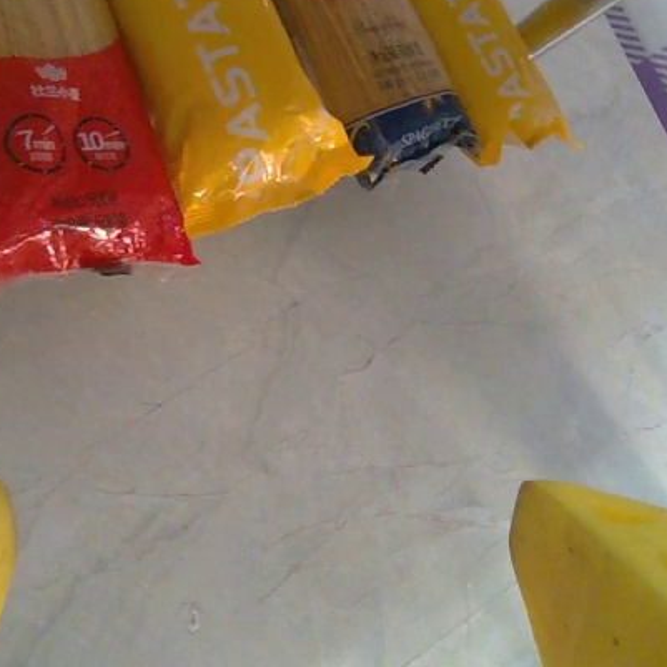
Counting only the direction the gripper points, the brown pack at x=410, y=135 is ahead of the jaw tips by 23 cm.
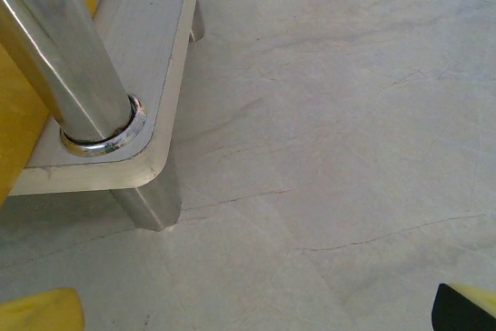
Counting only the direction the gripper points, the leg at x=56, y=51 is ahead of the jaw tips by 3 cm.
